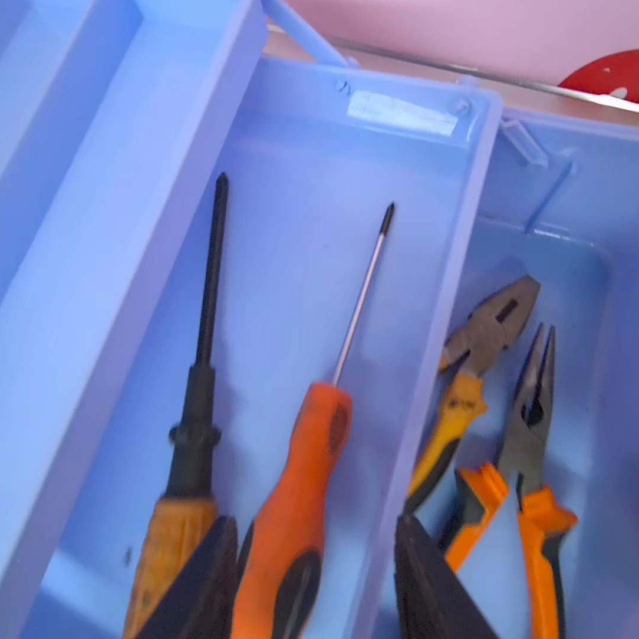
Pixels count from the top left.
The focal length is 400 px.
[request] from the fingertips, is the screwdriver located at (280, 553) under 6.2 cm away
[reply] Yes
